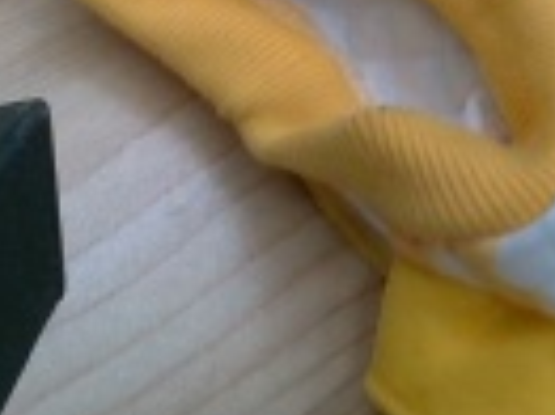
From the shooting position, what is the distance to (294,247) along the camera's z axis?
16.8 centimetres

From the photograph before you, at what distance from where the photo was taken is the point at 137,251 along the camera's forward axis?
16.4cm

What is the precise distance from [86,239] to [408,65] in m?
0.064

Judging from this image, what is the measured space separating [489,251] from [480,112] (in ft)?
0.105

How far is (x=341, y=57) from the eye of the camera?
16.7cm

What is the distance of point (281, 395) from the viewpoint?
0.513 ft

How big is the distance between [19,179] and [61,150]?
8.3 centimetres

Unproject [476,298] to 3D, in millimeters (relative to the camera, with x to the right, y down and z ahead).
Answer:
(31, 14, 143)

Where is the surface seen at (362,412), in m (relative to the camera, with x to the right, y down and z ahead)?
(0.014, 0.034, 0.157)

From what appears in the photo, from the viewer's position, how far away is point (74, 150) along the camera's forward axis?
17.0 cm

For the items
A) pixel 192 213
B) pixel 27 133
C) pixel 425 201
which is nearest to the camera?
pixel 27 133

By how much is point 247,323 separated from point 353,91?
4.5 centimetres

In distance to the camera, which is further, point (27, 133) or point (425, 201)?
point (425, 201)

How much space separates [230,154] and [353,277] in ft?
0.107

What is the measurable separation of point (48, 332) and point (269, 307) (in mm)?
37

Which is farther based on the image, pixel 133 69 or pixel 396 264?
pixel 133 69

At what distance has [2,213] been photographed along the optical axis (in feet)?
0.281

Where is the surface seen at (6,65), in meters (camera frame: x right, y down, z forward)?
(-0.052, -0.027, 0.176)

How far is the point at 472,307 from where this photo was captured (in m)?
0.143

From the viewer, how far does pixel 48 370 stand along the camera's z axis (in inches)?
6.04

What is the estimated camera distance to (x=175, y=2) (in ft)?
0.545

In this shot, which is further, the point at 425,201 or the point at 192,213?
the point at 192,213

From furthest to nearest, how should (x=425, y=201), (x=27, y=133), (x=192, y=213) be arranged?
(x=192, y=213) > (x=425, y=201) > (x=27, y=133)
